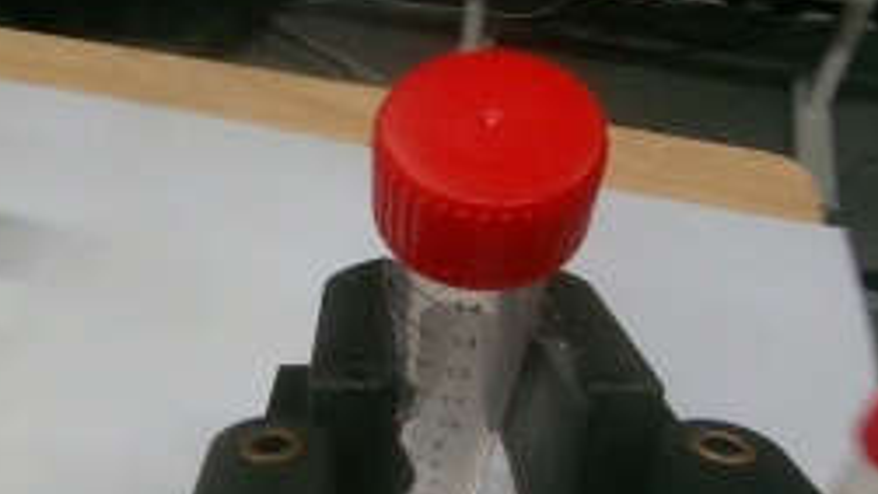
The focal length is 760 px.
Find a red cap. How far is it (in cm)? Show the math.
Pixel: (487, 138)
Edges: (491, 50), (491, 289)
Size in the image = 289 − 50 = 239 px
Physical size ≈ 1.9 cm
Distance = focal length × physical size / size in the image = 760 × 1.9 / 239 = 6.0 cm
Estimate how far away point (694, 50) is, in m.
1.814
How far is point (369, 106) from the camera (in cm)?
51.0
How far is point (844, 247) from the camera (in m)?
0.374
